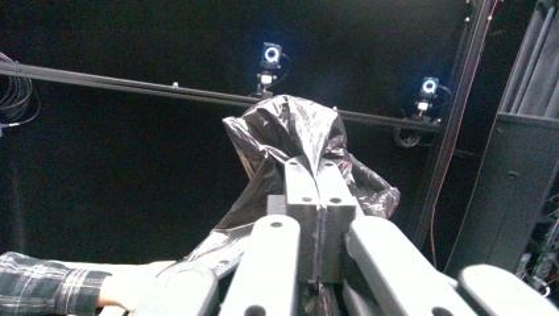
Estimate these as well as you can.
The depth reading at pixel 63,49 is 0.988 m.
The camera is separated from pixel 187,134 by 1.181 m.
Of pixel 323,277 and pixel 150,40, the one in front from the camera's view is pixel 323,277.
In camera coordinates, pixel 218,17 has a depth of 1.080 m.
